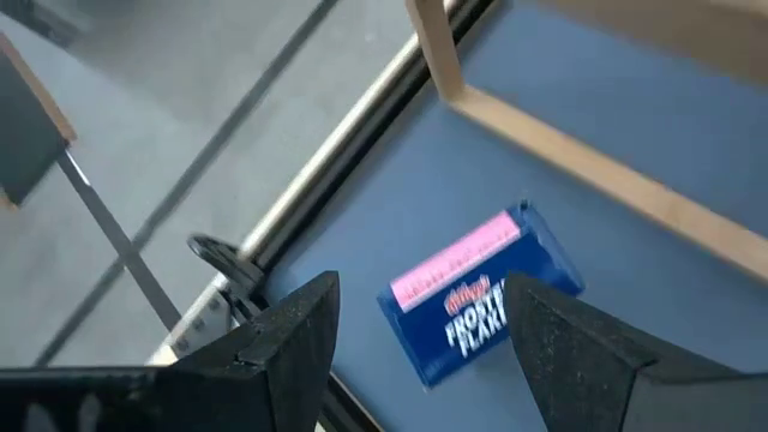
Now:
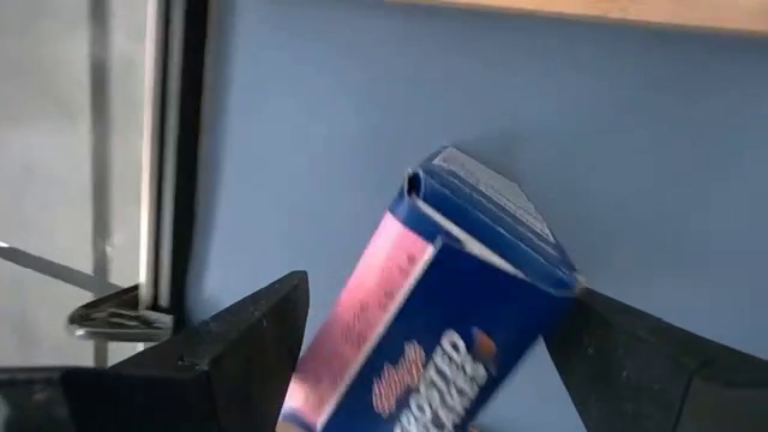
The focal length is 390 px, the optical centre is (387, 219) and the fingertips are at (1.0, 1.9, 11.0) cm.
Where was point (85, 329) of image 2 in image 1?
[202, 248]
